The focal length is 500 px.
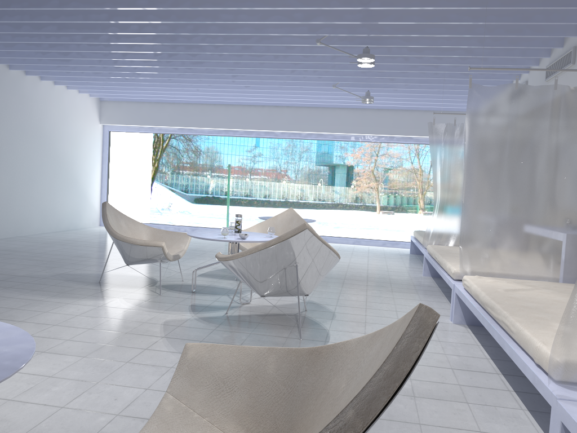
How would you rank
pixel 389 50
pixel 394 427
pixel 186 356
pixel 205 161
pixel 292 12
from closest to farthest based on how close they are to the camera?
pixel 186 356 → pixel 394 427 → pixel 292 12 → pixel 389 50 → pixel 205 161

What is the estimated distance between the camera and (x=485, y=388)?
259cm

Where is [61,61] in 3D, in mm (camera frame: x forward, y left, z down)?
(6734, 3064, -2092)

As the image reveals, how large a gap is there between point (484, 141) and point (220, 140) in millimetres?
8023

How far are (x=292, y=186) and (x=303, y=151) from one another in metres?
0.80

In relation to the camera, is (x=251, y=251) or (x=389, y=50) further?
(x=389, y=50)

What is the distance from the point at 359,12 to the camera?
4.36m

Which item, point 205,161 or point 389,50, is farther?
point 205,161

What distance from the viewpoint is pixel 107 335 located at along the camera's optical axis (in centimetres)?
311

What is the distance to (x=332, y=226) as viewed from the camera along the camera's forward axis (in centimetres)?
1086

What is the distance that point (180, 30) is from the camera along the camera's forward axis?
16.4ft

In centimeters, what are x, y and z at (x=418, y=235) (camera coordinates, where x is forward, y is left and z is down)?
(721, -188, 28)

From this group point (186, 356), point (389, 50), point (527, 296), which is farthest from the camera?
point (389, 50)

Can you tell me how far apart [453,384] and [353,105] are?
22.6 ft

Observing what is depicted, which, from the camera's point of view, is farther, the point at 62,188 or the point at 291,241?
the point at 62,188

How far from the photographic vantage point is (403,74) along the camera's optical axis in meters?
6.35

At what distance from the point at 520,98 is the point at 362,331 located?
6.96ft

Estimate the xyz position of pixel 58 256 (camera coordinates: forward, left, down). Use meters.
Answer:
(6.02, 2.77, 0.48)

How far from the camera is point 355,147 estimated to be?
10695 millimetres

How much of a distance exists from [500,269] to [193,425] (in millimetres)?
3134

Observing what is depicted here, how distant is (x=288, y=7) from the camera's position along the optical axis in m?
4.11

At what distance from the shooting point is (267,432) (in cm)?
137

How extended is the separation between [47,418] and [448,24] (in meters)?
4.38
